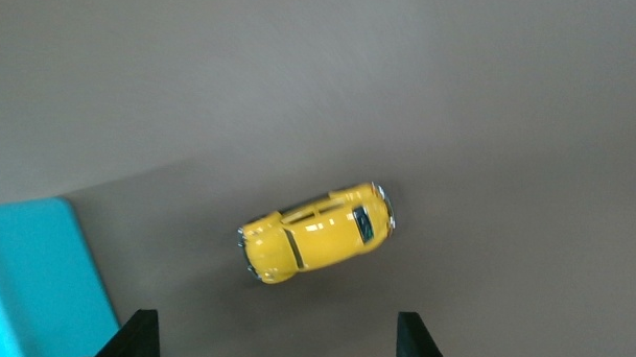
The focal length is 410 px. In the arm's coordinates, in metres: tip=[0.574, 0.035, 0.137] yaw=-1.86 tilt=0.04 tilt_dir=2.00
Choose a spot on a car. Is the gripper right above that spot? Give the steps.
Car: pixel (315, 233)
Spot straight below the gripper: (293, 245)
Error right in the picture ≈ 0.014 m
Error up in the picture ≈ 0.008 m
Picture right, in the arm's axes = (cos(yaw), sin(yaw)) = (cos(-1.86), sin(-1.86)) = (-0.285, -0.958)
Picture up, in the arm's axes = (-sin(yaw), cos(yaw)) = (0.958, -0.285)
Move = error right × picture right + error up × picture up = 0.014 × (-0.285, -0.958) + 0.008 × (0.958, -0.285) = (0.004, -0.016) m
New position = tip + move = (0.574, 0.035) + (0.004, -0.016) = (0.578, 0.019) m
Distance to move = √(0.004² + (-0.016)²) = 0.016 m
Lined up (within 0.02 m)? 0.016 < 0.02, so yes
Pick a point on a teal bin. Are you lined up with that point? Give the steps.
Teal bin: pixel (26, 288)
Spot straight below the gripper: (293, 245)
Error right in the picture ≈ -0.152 m
Error up in the picture ≈ -0.012 m
Picture right, in the arm's axes = (cos(yaw), sin(yaw)) = (cos(-1.86), sin(-1.86)) = (-0.285, -0.958)
Picture up, in the arm's axes = (-sin(yaw), cos(yaw)) = (0.958, -0.285)
Move = error right × picture right + error up × picture up = -0.152 × (-0.285, -0.958) + (-0.012) × (0.958, -0.285) = (0.032, 0.149) m
New position = tip + move = (0.574, 0.035) + (0.032, 0.149) = (0.606, 0.184) m
Distance to move = √(0.032² + 0.149²) = 0.152 m
Lined up (within 0.02 m)? 0.152 ≥ 0.02, so no
